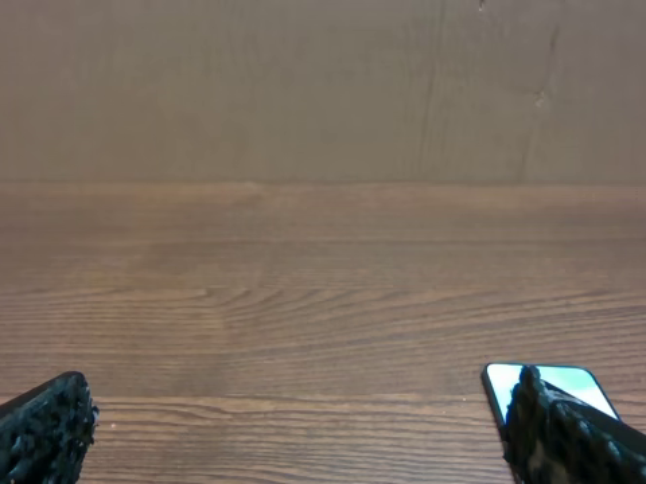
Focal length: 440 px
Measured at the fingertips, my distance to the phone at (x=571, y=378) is 0.281 m.
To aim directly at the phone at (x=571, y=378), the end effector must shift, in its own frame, down.
